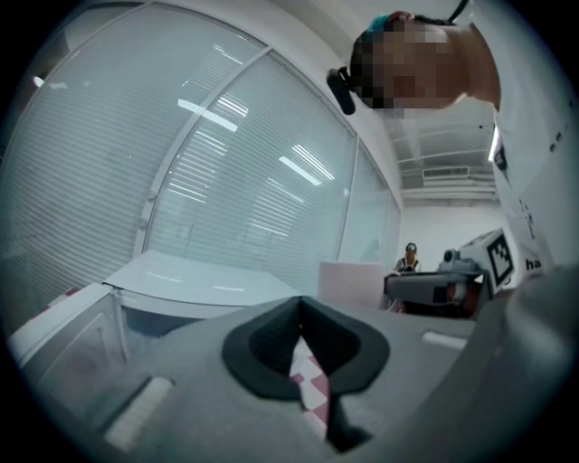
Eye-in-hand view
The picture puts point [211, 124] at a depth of 19.3 inches.
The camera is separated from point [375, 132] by 65.0 inches.
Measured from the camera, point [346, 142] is 46.4 inches away.
